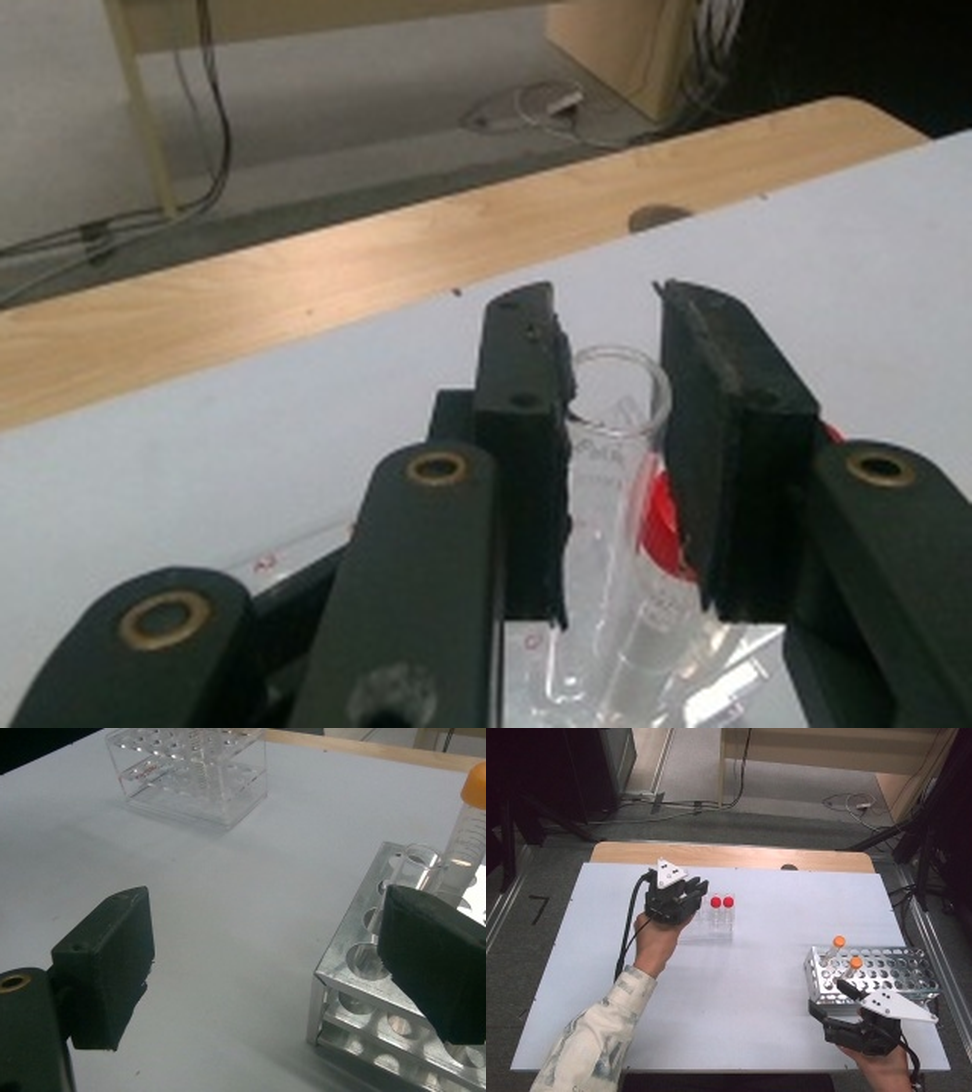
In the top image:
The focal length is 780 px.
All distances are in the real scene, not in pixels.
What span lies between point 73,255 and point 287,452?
1391 mm

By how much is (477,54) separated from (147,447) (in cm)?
209.0

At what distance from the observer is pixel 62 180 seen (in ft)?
5.472

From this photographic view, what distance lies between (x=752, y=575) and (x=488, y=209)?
0.397m

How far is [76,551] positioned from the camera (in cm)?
27.5

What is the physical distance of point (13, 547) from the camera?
0.275 meters

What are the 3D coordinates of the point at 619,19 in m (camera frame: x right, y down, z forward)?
(0.336, -0.863, 1.894)

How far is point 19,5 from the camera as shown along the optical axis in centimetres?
231.9

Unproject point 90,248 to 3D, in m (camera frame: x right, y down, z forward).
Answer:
(-0.745, -0.221, 1.498)

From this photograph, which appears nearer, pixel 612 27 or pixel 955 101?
pixel 955 101

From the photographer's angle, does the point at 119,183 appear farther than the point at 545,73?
No

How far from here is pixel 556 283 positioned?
382 mm

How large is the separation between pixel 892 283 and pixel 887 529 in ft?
1.243

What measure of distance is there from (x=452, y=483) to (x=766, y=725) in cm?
21.3

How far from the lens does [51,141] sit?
5.821 ft

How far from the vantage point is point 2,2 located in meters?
2.327

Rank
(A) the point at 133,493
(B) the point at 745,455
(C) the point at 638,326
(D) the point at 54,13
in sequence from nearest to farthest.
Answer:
(B) the point at 745,455
(A) the point at 133,493
(C) the point at 638,326
(D) the point at 54,13

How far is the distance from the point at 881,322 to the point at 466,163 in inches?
58.53

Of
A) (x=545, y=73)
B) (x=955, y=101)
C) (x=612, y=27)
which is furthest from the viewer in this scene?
(x=545, y=73)

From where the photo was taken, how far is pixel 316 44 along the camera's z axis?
2.187 meters

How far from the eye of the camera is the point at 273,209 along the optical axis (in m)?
1.613

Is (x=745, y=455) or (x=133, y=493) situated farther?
(x=133, y=493)

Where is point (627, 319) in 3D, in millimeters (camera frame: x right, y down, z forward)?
(67, -21, 365)
